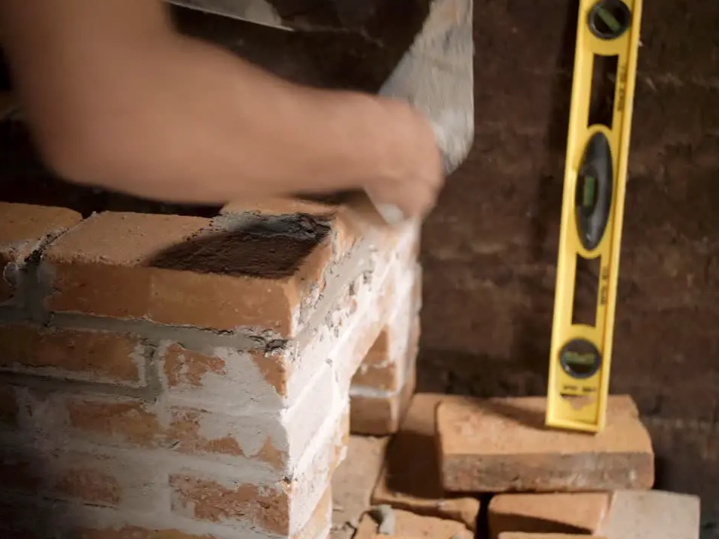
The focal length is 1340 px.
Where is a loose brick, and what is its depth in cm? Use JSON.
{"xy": [189, 269], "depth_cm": 109.5}
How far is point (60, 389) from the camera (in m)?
1.18
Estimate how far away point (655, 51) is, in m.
1.49
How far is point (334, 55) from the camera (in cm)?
135.5
